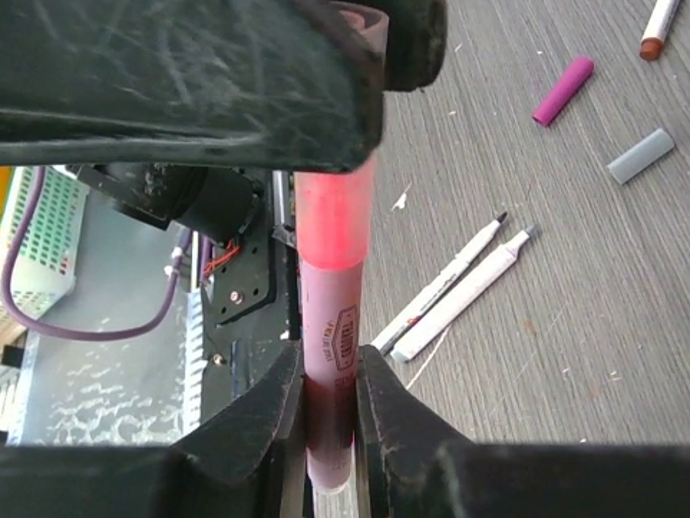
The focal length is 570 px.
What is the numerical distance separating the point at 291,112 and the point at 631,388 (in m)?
0.24

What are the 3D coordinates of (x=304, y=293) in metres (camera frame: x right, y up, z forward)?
(-0.007, -0.006, 0.102)

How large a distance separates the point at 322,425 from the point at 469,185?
0.871 feet

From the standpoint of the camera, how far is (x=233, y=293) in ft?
1.51

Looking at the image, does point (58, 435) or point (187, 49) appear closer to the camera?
point (187, 49)

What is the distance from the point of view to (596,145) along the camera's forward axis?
309 millimetres

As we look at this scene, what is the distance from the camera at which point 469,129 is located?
1.229 ft

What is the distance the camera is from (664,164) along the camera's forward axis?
28.1 cm

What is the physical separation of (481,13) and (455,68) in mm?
44

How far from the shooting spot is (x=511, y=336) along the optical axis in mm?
300

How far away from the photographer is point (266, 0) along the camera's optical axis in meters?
0.06

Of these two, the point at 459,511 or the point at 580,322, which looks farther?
the point at 580,322

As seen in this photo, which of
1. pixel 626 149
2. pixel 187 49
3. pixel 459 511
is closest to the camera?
pixel 459 511

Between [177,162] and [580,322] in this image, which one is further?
[580,322]

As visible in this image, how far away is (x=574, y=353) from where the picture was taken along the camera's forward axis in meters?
0.28

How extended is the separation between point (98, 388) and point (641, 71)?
0.55 m

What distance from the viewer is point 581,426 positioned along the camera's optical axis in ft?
0.85

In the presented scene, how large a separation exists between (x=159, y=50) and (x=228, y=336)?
0.41m

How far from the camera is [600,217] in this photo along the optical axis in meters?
0.29

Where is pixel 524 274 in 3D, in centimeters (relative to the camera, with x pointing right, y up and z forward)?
(9.8, -0.9, 30.9)

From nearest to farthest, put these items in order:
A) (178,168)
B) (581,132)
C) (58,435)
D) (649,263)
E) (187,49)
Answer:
(187,49) < (649,263) < (581,132) < (178,168) < (58,435)

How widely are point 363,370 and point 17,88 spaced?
0.08m

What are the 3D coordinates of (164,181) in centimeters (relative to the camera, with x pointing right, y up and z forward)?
(-13.2, 5.6, 41.2)
